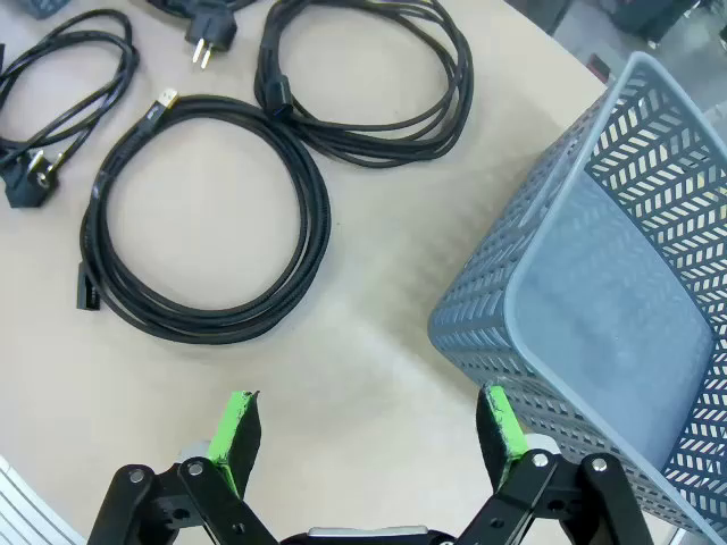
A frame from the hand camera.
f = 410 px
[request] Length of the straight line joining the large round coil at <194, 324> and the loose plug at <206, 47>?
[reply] 202 millimeters
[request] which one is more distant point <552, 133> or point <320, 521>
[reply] point <552, 133>
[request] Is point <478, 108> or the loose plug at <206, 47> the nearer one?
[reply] the loose plug at <206, 47>
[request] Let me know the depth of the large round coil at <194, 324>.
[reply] 228 millimeters
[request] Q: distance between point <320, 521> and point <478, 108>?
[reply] 324 millimeters
